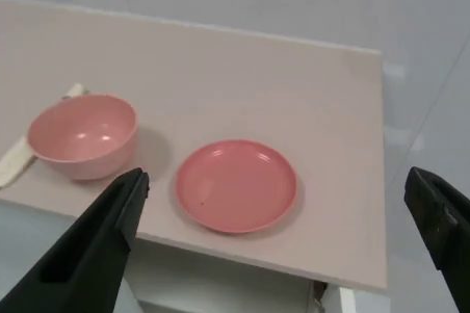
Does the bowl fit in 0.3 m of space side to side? Yes.
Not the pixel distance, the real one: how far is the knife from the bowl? 0.118 m.
